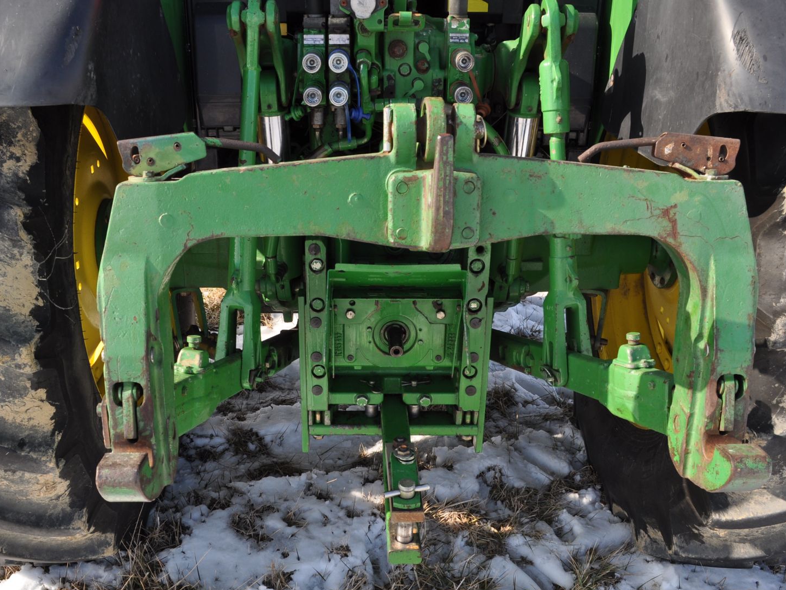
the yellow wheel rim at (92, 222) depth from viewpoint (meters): 1.82
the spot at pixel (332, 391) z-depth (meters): 1.94
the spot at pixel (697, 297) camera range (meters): 1.37
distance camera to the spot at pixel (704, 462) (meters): 1.35
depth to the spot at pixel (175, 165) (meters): 1.34
